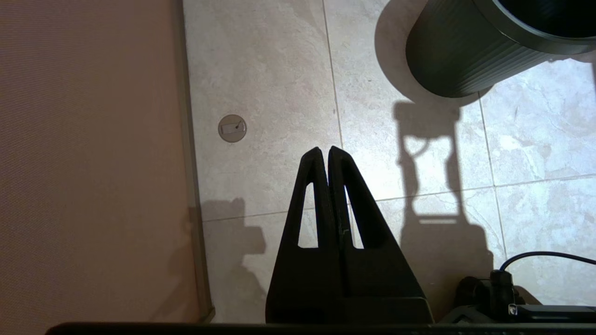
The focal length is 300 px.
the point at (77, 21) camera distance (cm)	30.9
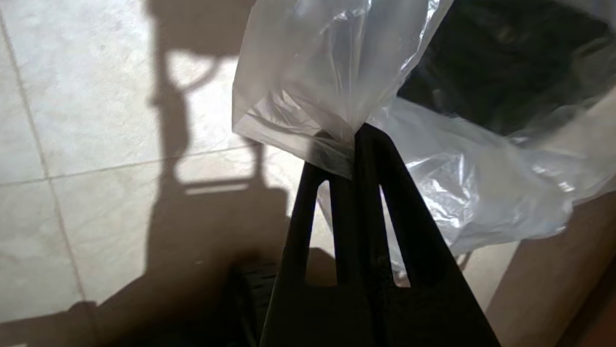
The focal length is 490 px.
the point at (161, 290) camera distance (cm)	66.0
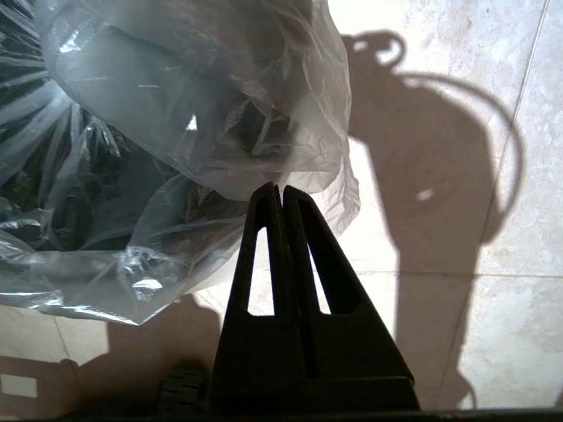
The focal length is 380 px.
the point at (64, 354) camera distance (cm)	61.3
